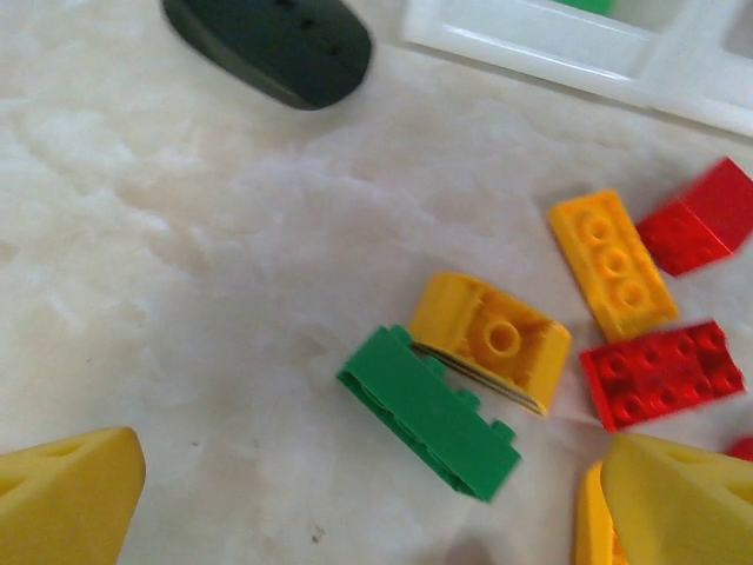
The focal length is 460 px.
<question>Using top-left origin pixel coordinates, which of the flat red brick at column 661, row 374 or the black mouse has the maximum vertical coordinate?</question>
<answer>the flat red brick</answer>
<question>Treating the image as a 2D array with row 0 at the bottom, is the black mouse in a lower-numbered row than the flat red brick at column 661, row 374?</question>
<answer>no</answer>
<question>Would a robot be mistaken if it reported that the green brick at column 430, row 412 appears right of the black mouse in the camera image?</question>
<answer>no</answer>
<question>Reading this photo left to right like a line of text, which comes first, the black mouse or the green brick at column 430, row 412?</question>
<answer>the black mouse</answer>
<question>Seen from the camera, which direction should I sweep my arm to get from the long yellow-orange brick at column 612, row 265 over to the rounded yellow-orange brick at column 494, row 341: right or left?</question>
<answer>left</answer>
<question>In a horizontally flipped copy of this photo, is the flat red brick at column 661, row 374 to the right or left of the rounded yellow-orange brick at column 494, row 341?</question>
<answer>left</answer>
